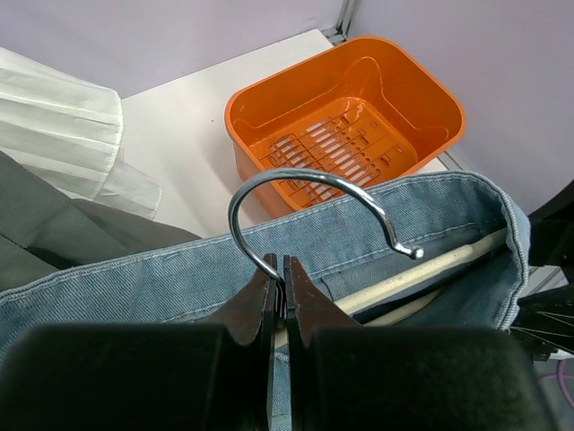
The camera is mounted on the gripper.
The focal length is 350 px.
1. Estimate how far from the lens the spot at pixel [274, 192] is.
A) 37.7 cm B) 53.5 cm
B
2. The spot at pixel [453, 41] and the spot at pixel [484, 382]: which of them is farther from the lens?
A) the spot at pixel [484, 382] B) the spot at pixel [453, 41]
B
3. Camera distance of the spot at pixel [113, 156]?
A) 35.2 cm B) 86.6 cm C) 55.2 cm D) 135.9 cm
A
